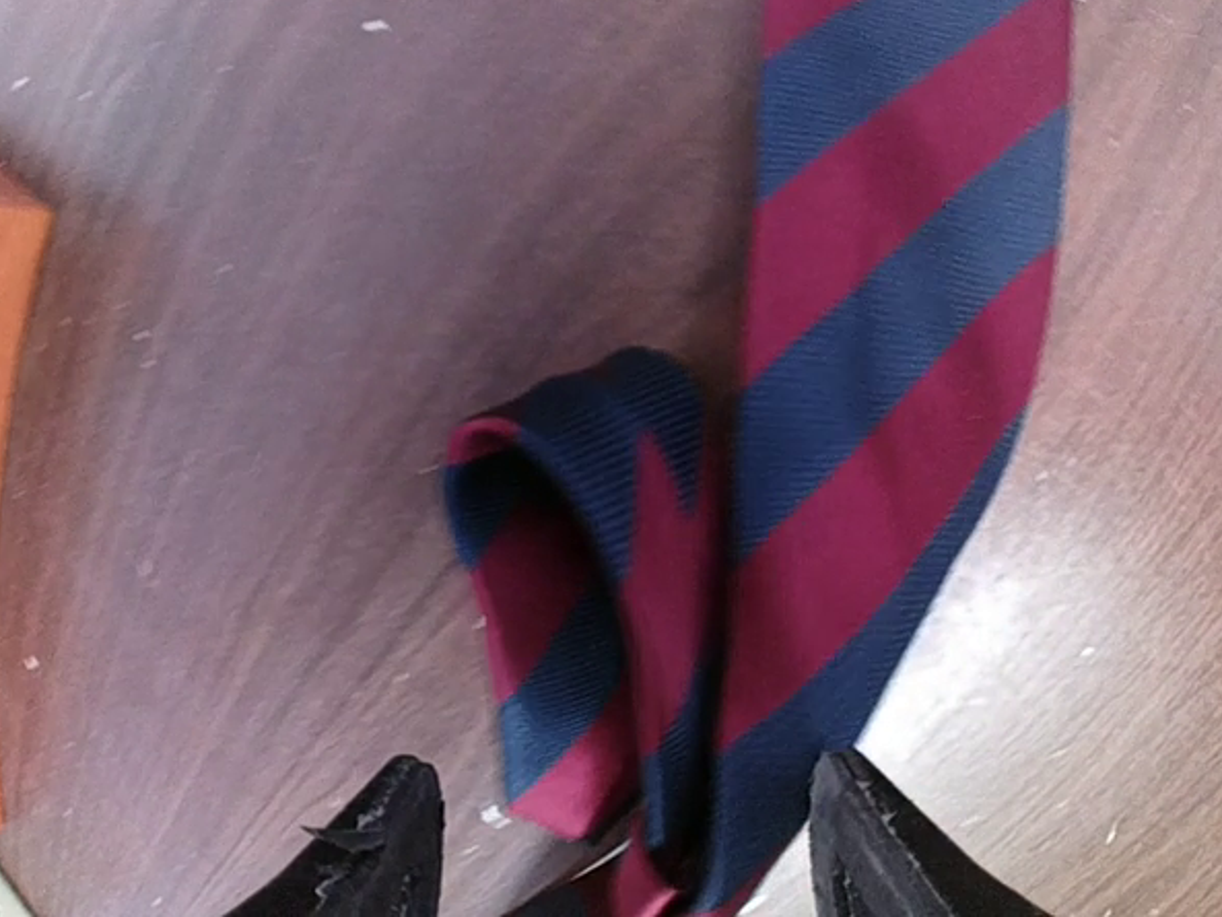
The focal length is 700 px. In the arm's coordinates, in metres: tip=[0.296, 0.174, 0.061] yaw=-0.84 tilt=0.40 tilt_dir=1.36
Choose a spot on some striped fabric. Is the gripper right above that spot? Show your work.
Striped fabric: at (707, 619)
Spot straight below the gripper: (679, 657)
Offset right in the image: about 0.008 m
Offset up in the image: about 0.018 m
Image right, in the arm's axes = (cos(yaw), sin(yaw)) = (cos(-0.84), sin(-0.84)) = (0.667, -0.745)
Image up, in the arm's axes = (-sin(yaw), cos(yaw)) = (0.745, 0.667)
Move = offset right * image right + offset up * image up = 0.008 * (0.667, -0.745) + 0.018 * (0.745, 0.667) = (0.019, 0.006) m
New position = tip + move = (0.296, 0.174) + (0.019, 0.006) = (0.315, 0.180) m
Length of the move = sqrt(0.019^2 + 0.006^2) = 0.01992 m
Lined up (within 0.02 m)? 0.01992 < 0.02, so yes
